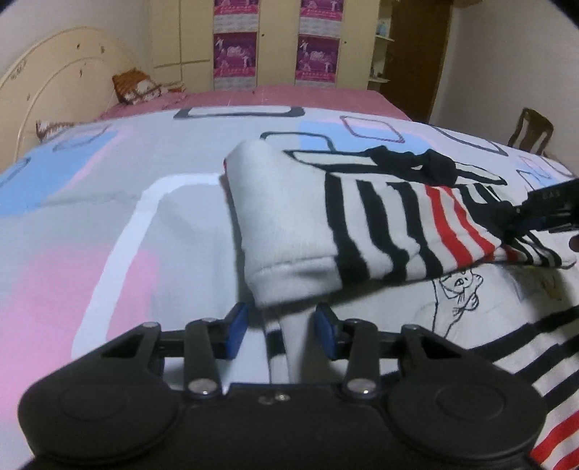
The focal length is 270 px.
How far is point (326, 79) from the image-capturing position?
2.23 metres

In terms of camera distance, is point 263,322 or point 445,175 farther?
point 445,175

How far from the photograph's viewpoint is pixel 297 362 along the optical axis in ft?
0.48

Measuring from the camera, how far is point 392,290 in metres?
0.19

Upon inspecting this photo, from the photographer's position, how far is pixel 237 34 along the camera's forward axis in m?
1.82

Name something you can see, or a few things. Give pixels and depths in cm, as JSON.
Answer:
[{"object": "bedspread", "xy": [109, 224], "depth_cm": 22.0}, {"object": "striped sweater", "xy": [380, 224], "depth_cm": 21.1}, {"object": "rolled white cuff", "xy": [293, 268], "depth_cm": 14.8}]

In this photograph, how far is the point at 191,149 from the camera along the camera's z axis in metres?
0.33

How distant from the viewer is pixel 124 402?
1.73 inches

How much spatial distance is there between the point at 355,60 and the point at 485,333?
2.75m

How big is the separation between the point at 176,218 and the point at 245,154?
84mm

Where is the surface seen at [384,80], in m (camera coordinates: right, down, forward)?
(1.150, -1.906, 2.498)

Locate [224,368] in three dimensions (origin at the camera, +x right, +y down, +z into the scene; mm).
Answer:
(-34, 71, 143)

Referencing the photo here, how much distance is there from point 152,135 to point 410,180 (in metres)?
0.39

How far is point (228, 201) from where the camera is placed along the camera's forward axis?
0.25 metres

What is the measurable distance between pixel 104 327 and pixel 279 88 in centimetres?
194.5

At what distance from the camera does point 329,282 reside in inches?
6.22

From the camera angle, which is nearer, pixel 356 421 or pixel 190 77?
pixel 356 421
